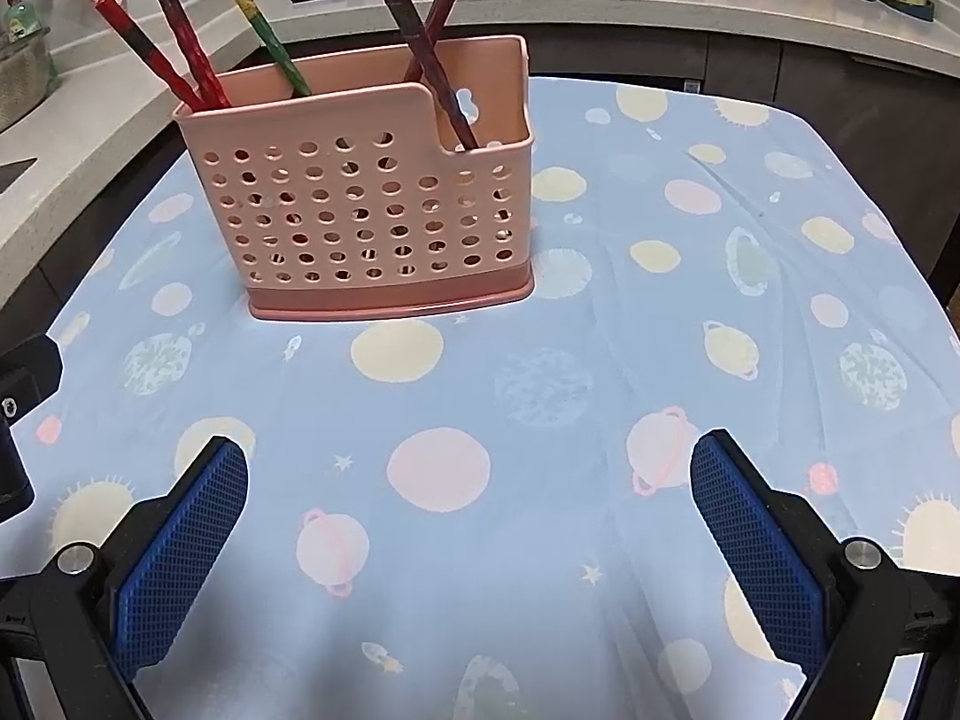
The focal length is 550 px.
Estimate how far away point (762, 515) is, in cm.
8.0
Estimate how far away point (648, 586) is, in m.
0.202
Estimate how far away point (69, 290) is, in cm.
43.8
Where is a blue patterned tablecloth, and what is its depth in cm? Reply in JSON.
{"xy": [556, 366], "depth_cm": 29.4}
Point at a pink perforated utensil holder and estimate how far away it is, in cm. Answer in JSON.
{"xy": [378, 189], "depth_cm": 27.4}
